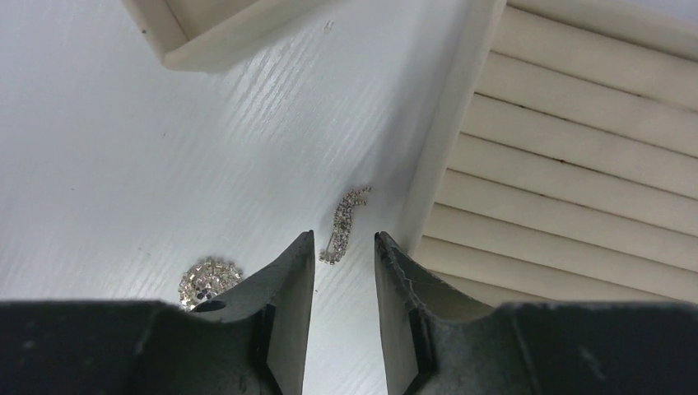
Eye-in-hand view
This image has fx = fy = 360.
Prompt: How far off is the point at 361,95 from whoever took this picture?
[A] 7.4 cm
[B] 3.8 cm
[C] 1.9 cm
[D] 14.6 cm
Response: D

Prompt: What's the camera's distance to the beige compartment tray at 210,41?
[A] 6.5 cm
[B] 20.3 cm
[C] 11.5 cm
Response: C

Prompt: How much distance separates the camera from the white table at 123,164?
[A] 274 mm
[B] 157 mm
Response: B

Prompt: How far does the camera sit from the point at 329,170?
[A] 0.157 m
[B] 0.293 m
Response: A

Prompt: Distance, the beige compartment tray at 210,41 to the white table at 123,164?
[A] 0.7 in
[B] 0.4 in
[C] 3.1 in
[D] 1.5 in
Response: C

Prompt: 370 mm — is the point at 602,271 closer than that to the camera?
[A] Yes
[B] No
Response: A

